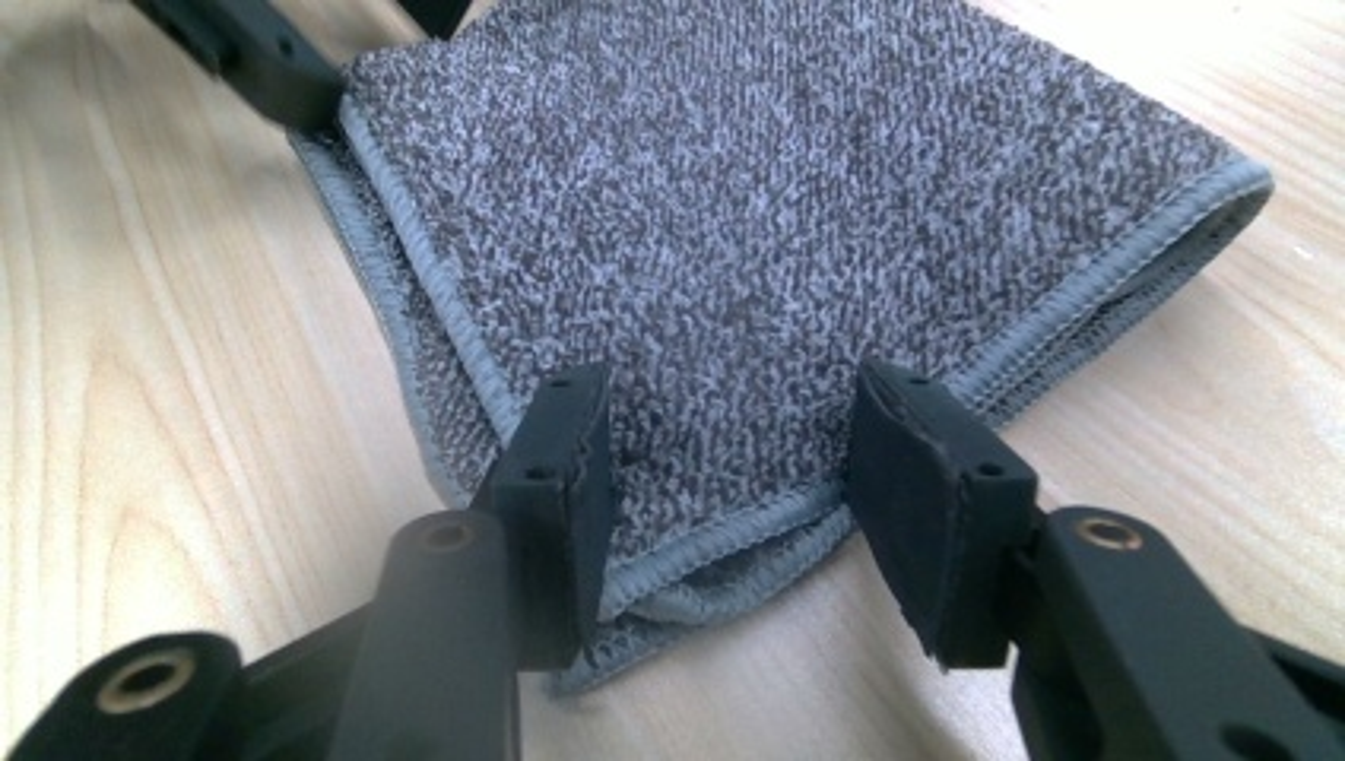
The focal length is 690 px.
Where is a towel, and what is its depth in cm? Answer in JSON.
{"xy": [762, 204], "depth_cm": 12.4}
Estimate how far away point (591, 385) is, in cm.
8.6
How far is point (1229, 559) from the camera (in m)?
0.105
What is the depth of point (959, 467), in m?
0.068
